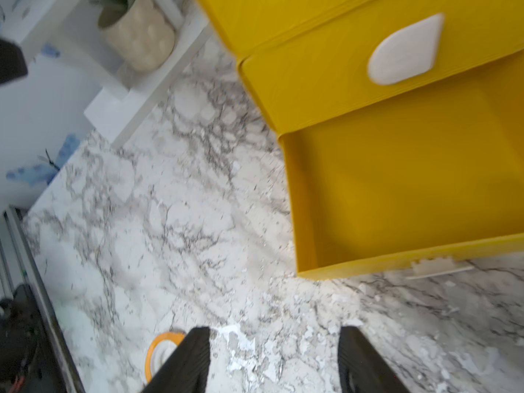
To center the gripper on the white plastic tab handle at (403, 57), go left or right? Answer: Right, that's it.
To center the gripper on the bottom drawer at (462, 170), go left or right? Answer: Right, that's it.
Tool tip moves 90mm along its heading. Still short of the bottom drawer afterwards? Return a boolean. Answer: True
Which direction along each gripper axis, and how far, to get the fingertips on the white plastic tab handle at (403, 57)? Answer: You'd move 80mm right, 94mm up and 105mm forward.
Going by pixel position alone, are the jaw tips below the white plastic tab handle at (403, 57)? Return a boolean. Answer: True.
